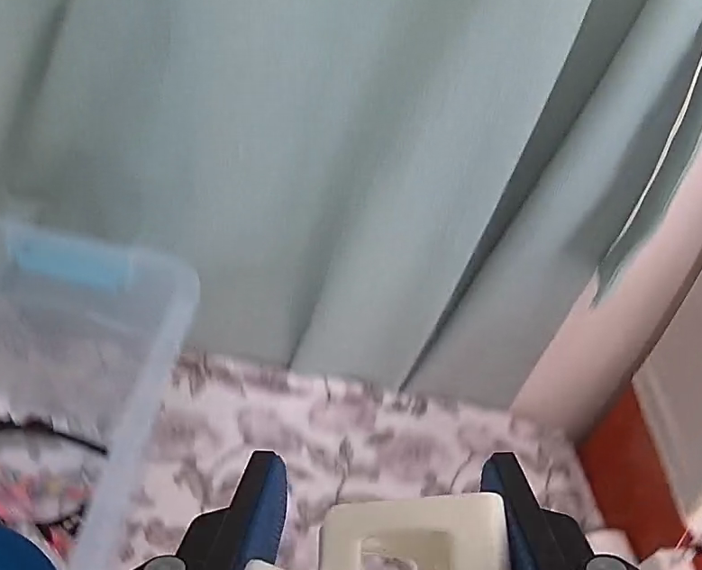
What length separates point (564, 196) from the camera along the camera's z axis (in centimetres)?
38.9

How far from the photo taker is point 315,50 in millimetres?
343

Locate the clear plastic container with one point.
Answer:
[130,427]

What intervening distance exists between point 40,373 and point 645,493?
1.834 feet

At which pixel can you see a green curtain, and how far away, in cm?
[247,22], 31.5 cm

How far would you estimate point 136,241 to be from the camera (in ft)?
1.338

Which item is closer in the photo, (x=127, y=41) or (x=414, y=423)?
(x=127, y=41)

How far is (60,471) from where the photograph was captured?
36.4cm

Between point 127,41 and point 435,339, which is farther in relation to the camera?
point 435,339

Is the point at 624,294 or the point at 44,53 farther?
the point at 624,294

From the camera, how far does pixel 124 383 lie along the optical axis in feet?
1.514

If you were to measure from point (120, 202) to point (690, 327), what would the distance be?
48.8 centimetres

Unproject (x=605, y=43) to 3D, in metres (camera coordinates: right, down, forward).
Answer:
(0.175, -0.173, 0.333)

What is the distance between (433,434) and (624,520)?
207 mm

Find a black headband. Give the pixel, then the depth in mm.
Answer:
[22,436], 374 mm

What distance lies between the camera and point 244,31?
31.9 centimetres

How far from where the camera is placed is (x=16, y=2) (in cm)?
29.2

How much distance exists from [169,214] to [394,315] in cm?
20.1

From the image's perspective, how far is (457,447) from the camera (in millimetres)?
505

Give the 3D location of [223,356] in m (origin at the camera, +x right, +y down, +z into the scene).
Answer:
(-0.119, 0.066, 0.505)
